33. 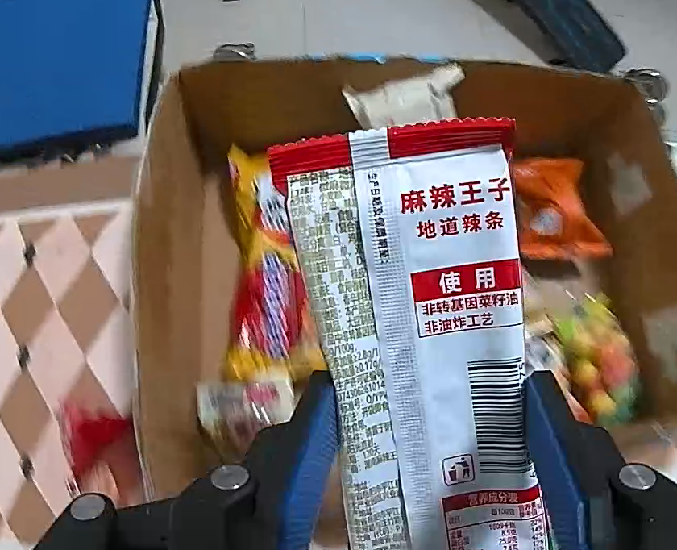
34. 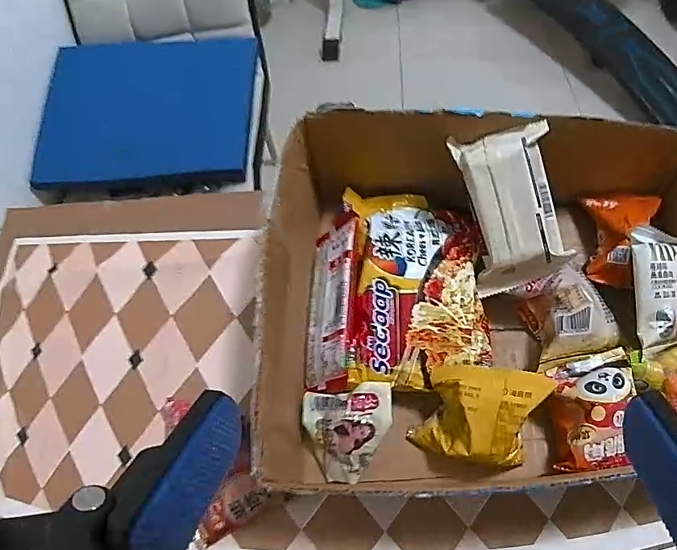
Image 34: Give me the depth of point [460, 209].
Approximately 16.2 inches.
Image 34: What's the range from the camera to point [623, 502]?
Around 12.0 inches.
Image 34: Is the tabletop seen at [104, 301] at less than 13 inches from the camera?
No.
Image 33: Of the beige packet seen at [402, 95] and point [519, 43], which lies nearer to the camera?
I'd say the beige packet seen at [402, 95].
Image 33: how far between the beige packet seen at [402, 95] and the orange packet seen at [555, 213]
I'd say 5.4 inches.
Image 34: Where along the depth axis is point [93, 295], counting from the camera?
17.2 inches or so.
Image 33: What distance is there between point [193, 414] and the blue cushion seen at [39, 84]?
Looks like 26.7 inches.
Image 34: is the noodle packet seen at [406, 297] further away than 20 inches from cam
No.
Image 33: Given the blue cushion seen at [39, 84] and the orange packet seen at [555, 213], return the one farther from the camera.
The more distant is the blue cushion.
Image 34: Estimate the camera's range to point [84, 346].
It's about 16.2 inches away.
